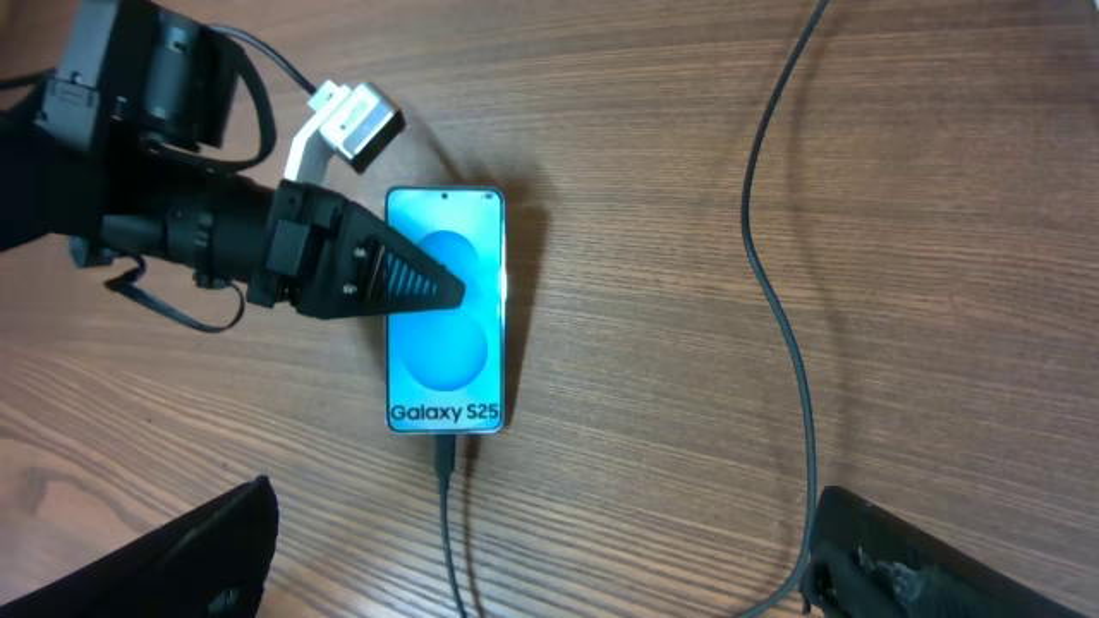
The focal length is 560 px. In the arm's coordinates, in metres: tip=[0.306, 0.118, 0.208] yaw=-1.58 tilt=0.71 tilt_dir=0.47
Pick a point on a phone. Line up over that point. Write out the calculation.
Phone: at (443, 344)
Where the gripper would land: (697, 445)
Error right in the picture ~ -0.136 m
Error up in the picture ~ 0.055 m
Picture right, in the arm's axes = (cos(yaw), sin(yaw)) = (cos(-1.58), sin(-1.58)) = (-0.009, -1.000)
Picture up, in the arm's axes = (-sin(yaw), cos(yaw)) = (1.000, -0.009)
Move = error right * picture right + error up * picture up = -0.136 * (-0.009, -1.000) + 0.055 * (1.000, -0.009) = (0.056, 0.136) m
New position = tip + move = (0.306, 0.118) + (0.056, 0.136) = (0.362, 0.254) m
Distance to move = sqrt(0.056**2 + 0.136**2) = 0.147 m
Lined up already (within 0.02 m)? 0.147 >= 0.02, so no
